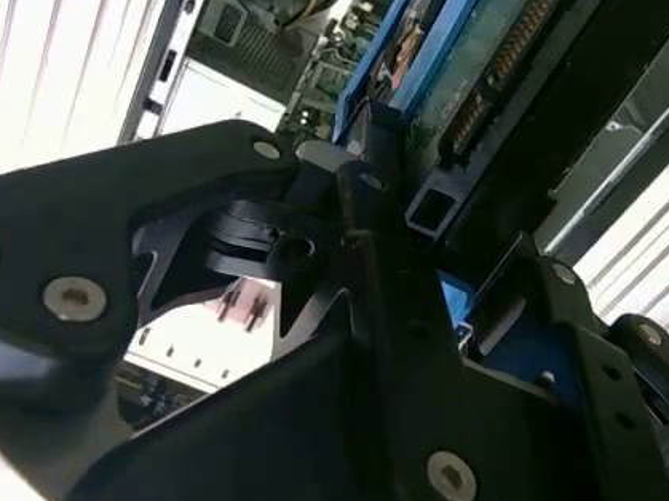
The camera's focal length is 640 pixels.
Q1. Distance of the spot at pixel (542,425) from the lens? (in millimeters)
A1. 89 mm.

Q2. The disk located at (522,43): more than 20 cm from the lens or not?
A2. No.

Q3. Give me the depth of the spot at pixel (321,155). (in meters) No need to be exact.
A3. 0.13 m.

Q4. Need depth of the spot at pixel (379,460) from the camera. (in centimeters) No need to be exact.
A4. 7 cm.

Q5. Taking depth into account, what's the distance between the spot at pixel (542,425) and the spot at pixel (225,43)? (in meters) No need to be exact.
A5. 0.41 m.

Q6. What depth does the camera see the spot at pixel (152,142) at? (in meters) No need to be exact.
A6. 0.10 m.

